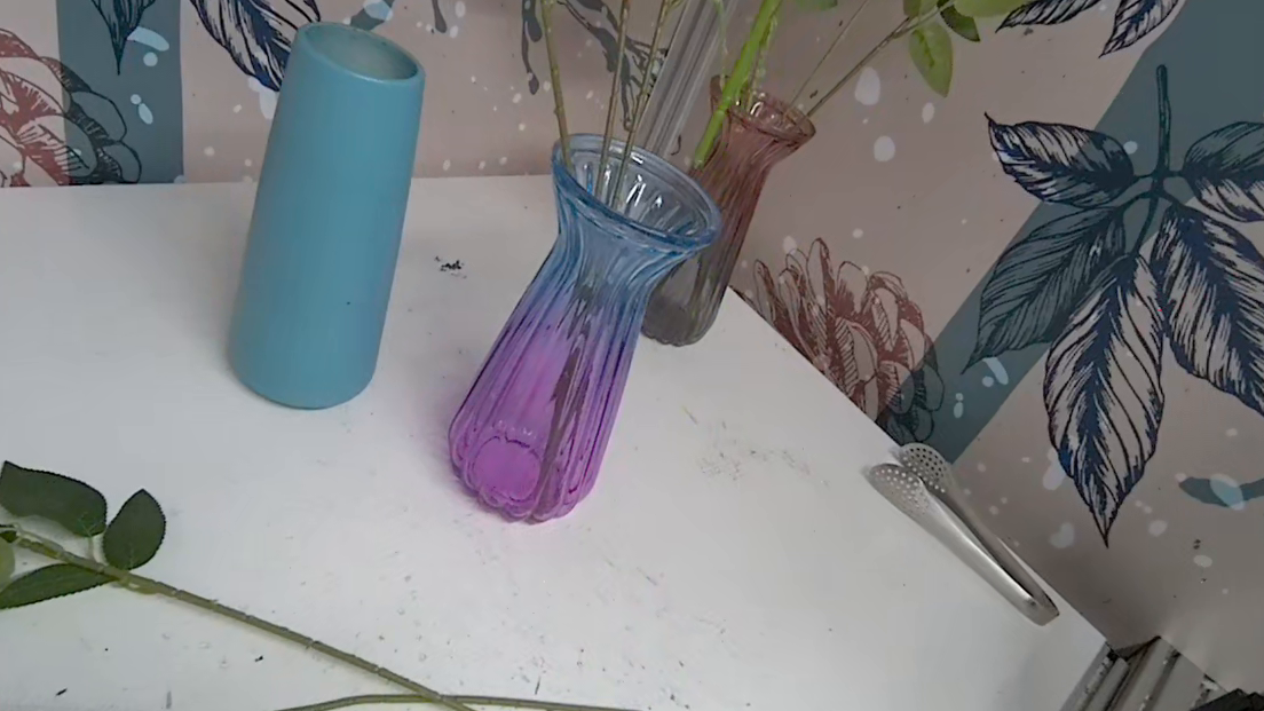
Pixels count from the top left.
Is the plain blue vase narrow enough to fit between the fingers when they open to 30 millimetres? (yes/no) No
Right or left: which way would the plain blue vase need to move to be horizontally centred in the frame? Right
